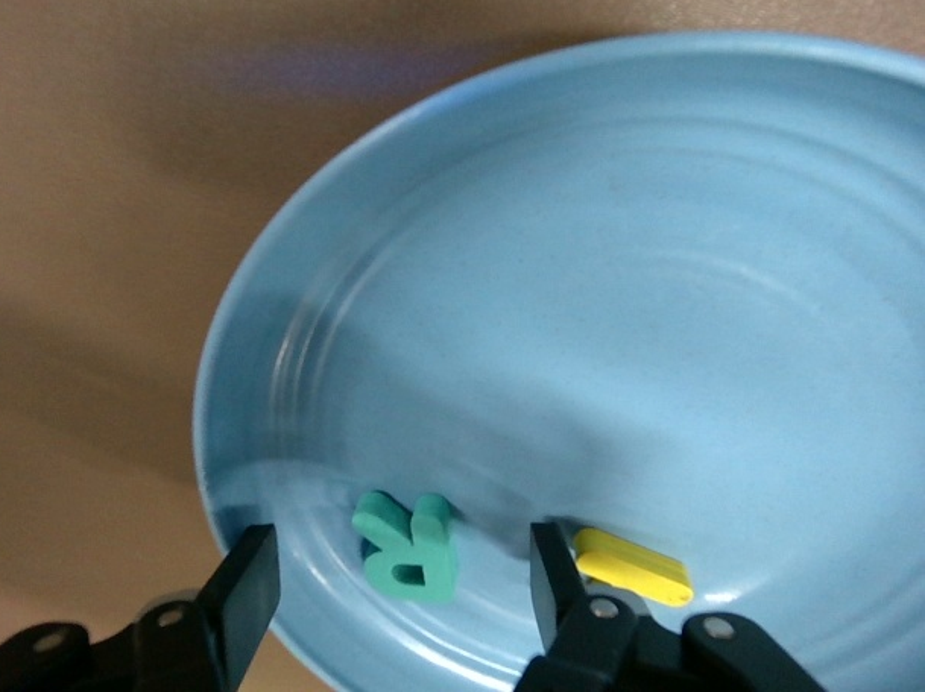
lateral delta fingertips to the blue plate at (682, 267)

Right: 5.9 cm.

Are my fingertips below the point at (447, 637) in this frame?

No.

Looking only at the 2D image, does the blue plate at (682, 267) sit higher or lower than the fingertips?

Higher.

